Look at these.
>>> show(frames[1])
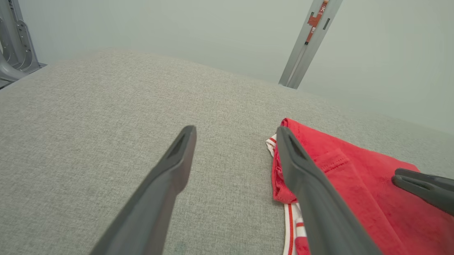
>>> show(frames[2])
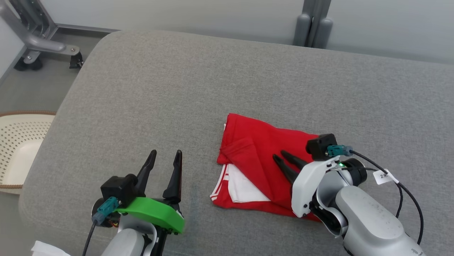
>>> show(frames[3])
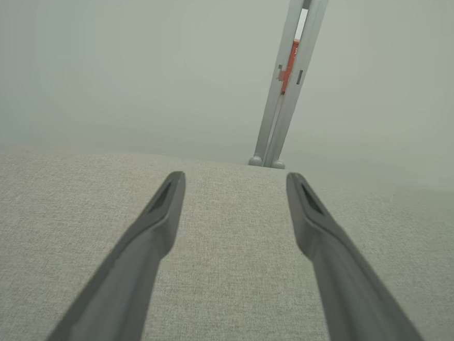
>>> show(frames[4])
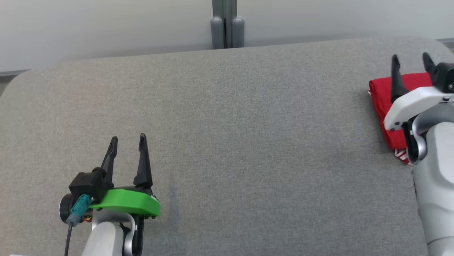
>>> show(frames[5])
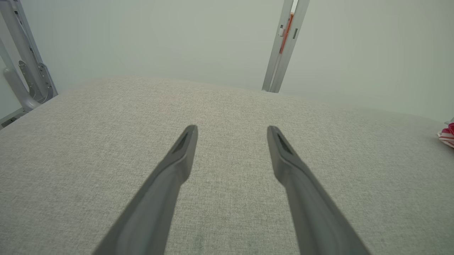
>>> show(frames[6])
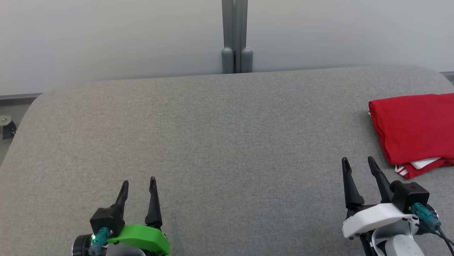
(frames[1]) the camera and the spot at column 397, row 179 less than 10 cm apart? no
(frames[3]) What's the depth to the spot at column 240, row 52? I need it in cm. The spot at column 240, row 52 sits about 60.3 cm away.
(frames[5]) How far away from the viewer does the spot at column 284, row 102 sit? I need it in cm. I'd estimate 40.1 cm.
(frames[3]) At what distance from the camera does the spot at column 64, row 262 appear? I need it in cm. 21.4 cm, roughly.
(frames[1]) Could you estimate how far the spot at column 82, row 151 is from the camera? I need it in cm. It's 20.4 cm away.
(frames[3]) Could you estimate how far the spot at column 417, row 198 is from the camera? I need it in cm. About 43.1 cm from the camera.
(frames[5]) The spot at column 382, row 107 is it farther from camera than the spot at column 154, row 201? yes
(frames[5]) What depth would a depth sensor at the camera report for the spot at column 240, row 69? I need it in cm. Roughly 71.5 cm from the viewpoint.
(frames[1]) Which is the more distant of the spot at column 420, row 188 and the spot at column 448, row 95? I think the spot at column 448, row 95.
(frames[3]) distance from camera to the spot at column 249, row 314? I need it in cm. Roughly 20.2 cm.
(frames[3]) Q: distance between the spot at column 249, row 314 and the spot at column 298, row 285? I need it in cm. Close to 5.6 cm.
